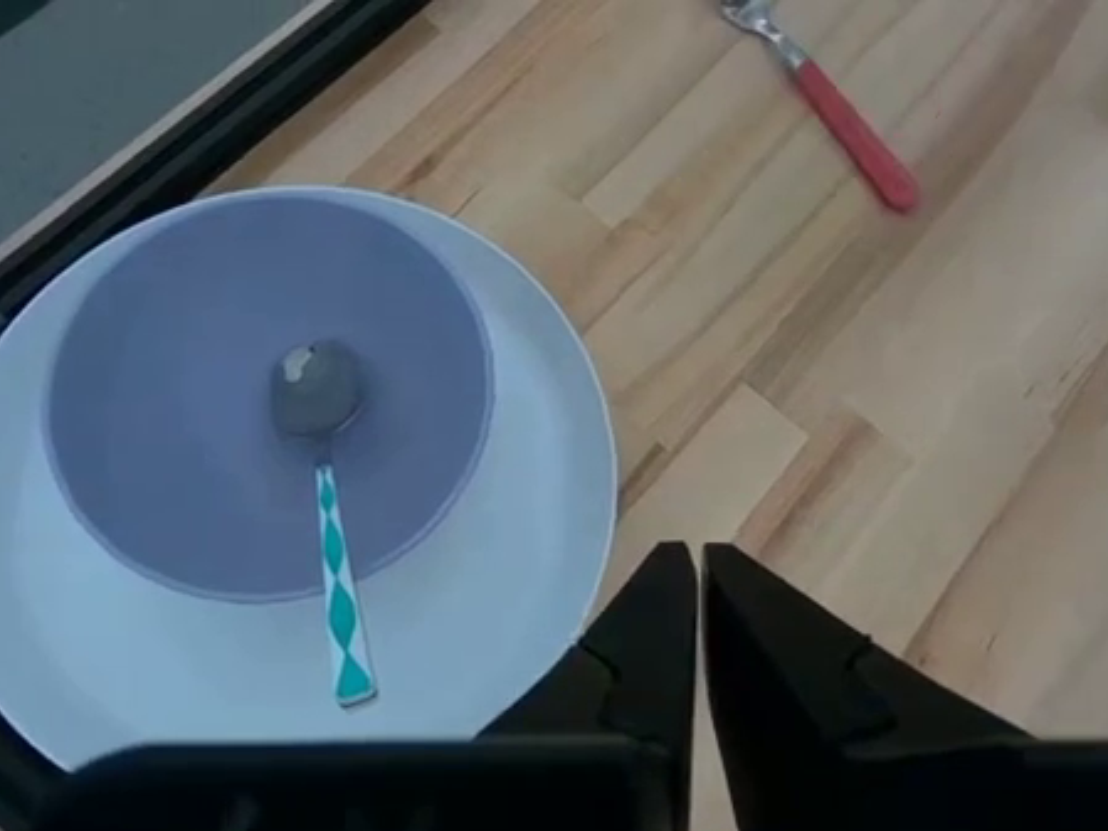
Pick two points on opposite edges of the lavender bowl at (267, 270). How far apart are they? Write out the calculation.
Actual size ≈ 14.7 cm
Opposite edges: (176, 587), (363, 212)
Apparent size = √((363 − 176)² + (587 − 212)²) = 419 px
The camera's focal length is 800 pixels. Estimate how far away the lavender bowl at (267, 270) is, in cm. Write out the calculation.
Depth = focal length × actual size ÷ apparent size = 800 × 14.7 ÷ 419 = 28.1 cm
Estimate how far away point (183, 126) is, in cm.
36.1
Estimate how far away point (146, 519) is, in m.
0.27
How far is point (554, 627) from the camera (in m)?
0.32
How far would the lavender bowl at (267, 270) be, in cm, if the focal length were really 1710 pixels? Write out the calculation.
Depth = focal length × actual size ÷ apparent size = 1710 × 14.7 ÷ 419 = 60.0 cm
